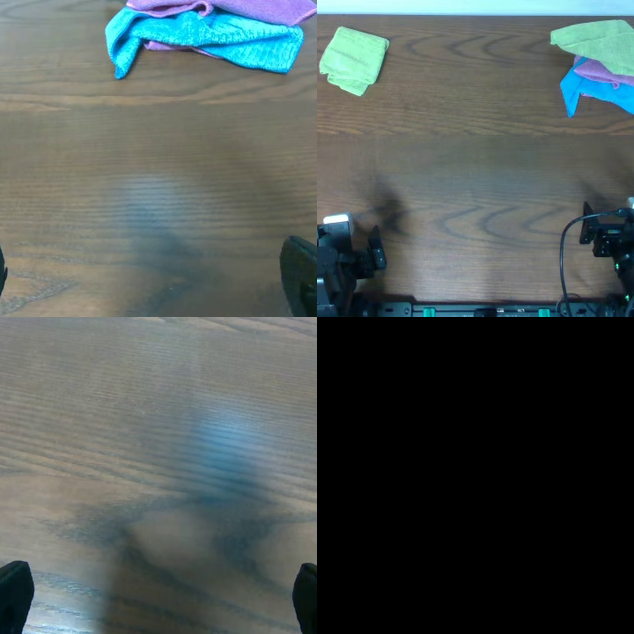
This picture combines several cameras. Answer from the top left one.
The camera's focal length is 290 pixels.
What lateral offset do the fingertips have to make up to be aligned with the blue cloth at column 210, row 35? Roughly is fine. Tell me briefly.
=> About 3 inches right.
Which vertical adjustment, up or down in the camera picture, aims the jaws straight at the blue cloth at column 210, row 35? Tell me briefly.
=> I'd say up.
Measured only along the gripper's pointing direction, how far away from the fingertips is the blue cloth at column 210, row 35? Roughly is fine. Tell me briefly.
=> 11 inches or so.
